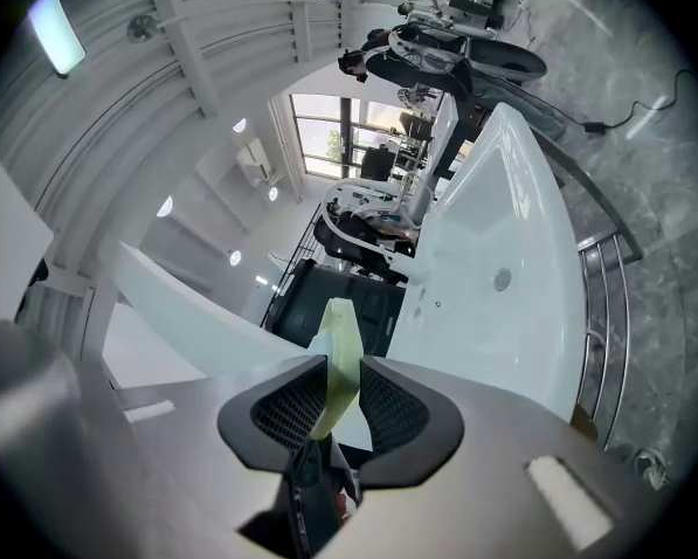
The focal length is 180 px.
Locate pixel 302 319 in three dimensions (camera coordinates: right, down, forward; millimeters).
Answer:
(-232, 202, 854)

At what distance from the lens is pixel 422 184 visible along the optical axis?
3.579 ft

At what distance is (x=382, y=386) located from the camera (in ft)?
0.264

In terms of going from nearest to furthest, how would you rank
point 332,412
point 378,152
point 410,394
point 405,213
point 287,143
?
point 410,394 < point 332,412 < point 405,213 < point 378,152 < point 287,143

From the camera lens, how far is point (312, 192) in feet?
20.402

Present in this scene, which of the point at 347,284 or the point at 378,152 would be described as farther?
the point at 378,152

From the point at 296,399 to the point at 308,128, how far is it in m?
6.405

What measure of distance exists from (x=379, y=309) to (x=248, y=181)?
5.996 m

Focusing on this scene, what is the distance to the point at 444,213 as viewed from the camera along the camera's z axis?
50.6 cm

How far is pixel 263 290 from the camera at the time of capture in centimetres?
514.6

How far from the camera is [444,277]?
1.531 feet

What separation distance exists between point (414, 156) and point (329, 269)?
8.794 ft

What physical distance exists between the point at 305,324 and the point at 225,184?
5.386 metres

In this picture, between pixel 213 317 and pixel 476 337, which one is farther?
pixel 213 317

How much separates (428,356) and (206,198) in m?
5.694

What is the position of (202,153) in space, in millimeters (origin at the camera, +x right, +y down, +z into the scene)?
(-3476, -2970, 2893)

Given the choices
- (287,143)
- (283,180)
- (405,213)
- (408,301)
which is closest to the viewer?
(408,301)

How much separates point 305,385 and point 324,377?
0.063 feet

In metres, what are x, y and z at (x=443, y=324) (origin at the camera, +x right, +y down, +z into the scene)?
(0.246, 0.118, 0.425)

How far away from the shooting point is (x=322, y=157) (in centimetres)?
528.9

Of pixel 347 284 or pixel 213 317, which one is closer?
pixel 213 317

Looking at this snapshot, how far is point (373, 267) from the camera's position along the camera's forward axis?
1354 millimetres

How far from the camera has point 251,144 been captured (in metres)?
3.979
